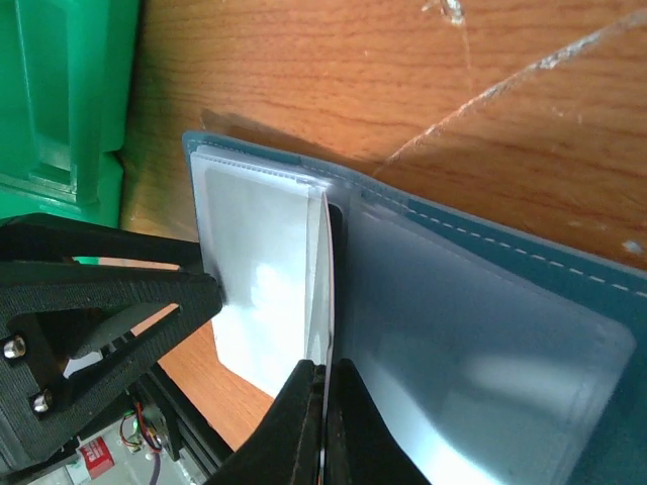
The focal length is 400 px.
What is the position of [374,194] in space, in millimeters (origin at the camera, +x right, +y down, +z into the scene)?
(13, -12, 100)

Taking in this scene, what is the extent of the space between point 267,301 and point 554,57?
107mm

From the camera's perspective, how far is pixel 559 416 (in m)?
0.079

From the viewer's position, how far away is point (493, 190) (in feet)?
0.264

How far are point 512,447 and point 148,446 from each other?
1.407ft

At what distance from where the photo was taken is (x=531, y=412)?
0.082 m

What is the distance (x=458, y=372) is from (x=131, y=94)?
0.646ft

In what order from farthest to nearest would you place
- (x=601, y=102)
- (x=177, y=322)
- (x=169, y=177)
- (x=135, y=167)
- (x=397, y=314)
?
(x=135, y=167) → (x=169, y=177) → (x=177, y=322) → (x=397, y=314) → (x=601, y=102)

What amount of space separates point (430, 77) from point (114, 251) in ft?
0.471

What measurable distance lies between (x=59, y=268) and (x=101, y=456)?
2.539ft

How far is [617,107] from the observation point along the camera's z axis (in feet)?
0.203

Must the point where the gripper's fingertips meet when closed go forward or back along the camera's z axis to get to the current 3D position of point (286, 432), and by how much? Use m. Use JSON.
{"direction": "back", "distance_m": 0.037}

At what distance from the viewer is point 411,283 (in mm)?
96

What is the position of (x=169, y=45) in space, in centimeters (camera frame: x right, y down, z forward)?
(-6.1, -7.8, 15.6)

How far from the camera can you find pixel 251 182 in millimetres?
122

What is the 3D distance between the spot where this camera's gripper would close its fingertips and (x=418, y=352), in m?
0.023

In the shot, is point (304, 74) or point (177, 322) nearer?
point (304, 74)

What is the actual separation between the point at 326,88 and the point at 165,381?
328mm

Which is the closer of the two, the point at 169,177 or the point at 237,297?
the point at 237,297

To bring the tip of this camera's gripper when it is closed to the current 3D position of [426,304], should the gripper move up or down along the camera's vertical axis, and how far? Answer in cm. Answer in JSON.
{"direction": "up", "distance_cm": 1.7}

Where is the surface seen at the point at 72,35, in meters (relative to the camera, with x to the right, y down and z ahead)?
(-0.084, -0.069, 0.132)

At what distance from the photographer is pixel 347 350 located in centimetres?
12.0

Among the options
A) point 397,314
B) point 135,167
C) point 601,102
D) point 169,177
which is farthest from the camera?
point 135,167

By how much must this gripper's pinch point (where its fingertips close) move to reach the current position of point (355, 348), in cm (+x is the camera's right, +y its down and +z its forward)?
(0.8, -0.1, 2.1)

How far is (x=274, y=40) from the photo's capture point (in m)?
0.113

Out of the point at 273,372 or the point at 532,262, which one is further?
the point at 273,372

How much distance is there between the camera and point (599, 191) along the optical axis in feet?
0.220
